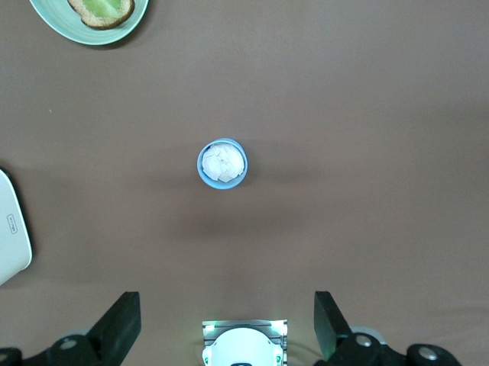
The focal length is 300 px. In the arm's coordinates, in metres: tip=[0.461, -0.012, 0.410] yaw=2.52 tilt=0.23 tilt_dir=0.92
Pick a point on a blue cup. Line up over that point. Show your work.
Blue cup: pixel (218, 184)
Where the gripper would land: (241, 160)
Error right in the picture ≈ -0.038 m
Error up in the picture ≈ -0.037 m
Picture right, in the arm's axes = (cos(yaw), sin(yaw)) = (cos(2.52), sin(2.52)) = (-0.813, 0.582)
Picture up, in the arm's axes = (-sin(yaw), cos(yaw)) = (-0.582, -0.813)
Move = error right · picture right + error up · picture up = -0.038 · (-0.813, 0.582) + (-0.037) · (-0.582, -0.813) = (0.052, 0.008) m
Target = tip + move = (0.461, -0.012) + (0.052, 0.008) = (0.513, -0.004) m
Distance to move = √(0.052² + 0.008²) = 0.053 m
Lined up already (within 0.02 m)? 0.053 ≥ 0.02, so no
